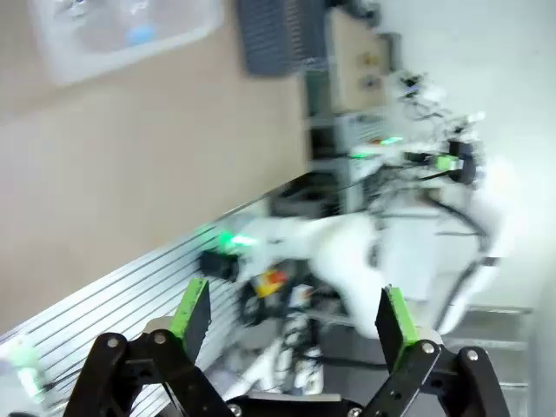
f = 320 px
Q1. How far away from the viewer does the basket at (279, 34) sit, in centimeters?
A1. It's roughly 74.2 cm from the lens.

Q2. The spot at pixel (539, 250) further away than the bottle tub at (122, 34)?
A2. yes

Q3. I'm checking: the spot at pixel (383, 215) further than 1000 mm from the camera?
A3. yes

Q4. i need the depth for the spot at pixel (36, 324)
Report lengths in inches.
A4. The depth is 17.8 in.

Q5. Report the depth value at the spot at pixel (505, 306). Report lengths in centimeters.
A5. 293.3 cm or so.

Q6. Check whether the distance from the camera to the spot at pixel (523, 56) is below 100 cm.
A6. no

